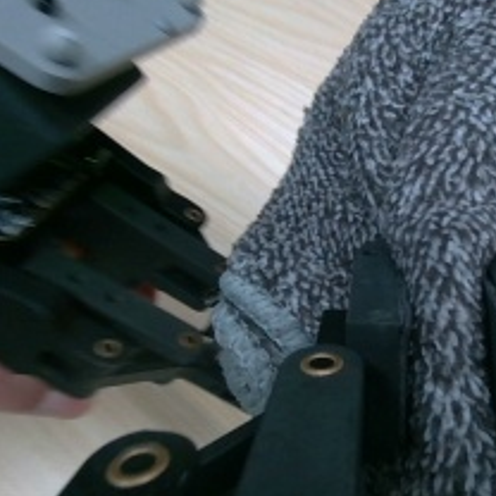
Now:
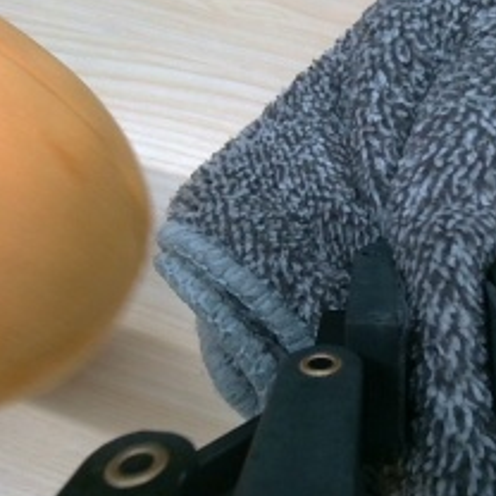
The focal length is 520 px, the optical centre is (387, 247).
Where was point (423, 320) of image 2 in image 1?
moved
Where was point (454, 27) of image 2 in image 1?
moved
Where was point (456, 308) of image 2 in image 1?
moved
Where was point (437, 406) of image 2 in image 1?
moved
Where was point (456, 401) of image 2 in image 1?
moved
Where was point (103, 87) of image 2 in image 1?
hidden
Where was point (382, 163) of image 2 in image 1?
moved
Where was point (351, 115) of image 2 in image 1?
moved
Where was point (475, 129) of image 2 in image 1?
moved
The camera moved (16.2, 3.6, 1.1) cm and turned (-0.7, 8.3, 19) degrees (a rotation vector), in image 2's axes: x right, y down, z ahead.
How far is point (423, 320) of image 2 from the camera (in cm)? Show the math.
Match in image 1: it moved, so can't triangulate
Depth ~ 8.2 cm
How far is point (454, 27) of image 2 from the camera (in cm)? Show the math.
Match in image 1: it moved, so can't triangulate
Depth ~ 9.9 cm
